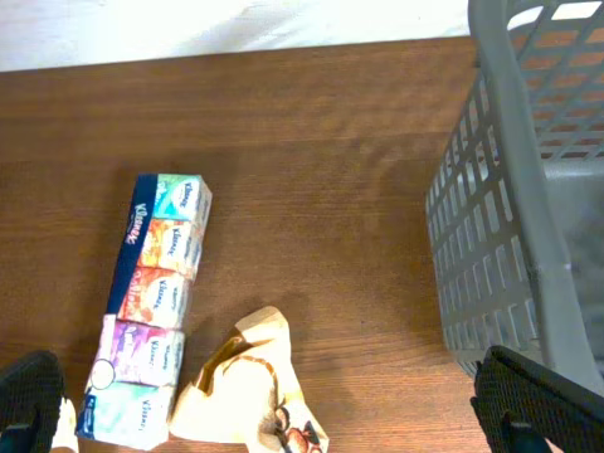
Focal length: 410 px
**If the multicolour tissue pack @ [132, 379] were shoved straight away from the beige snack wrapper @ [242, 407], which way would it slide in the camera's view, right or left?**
left

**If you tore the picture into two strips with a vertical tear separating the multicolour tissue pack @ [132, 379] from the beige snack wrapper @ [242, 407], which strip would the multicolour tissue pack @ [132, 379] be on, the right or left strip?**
left

